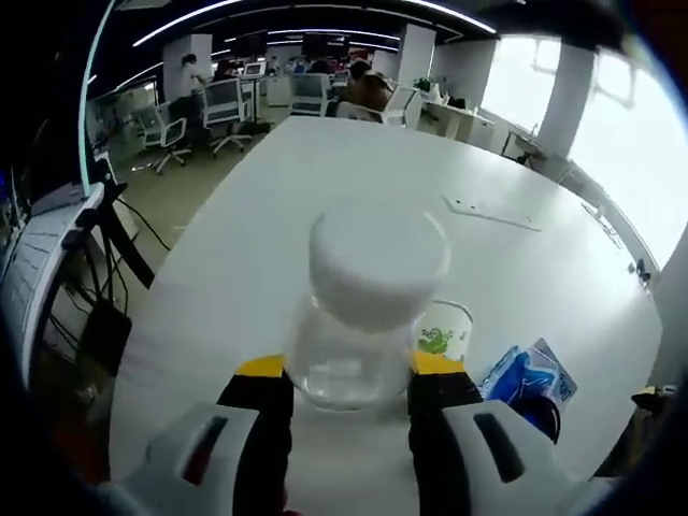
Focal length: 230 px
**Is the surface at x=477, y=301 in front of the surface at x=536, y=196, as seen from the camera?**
yes

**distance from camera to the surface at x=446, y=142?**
roughly 763 millimeters

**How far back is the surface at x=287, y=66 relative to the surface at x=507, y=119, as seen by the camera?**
roughly 395 millimeters

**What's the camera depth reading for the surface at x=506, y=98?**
roughly 2459 millimeters

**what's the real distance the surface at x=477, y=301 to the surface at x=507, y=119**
roughly 4117 millimeters

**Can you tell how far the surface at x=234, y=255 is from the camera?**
roughly 258 millimeters

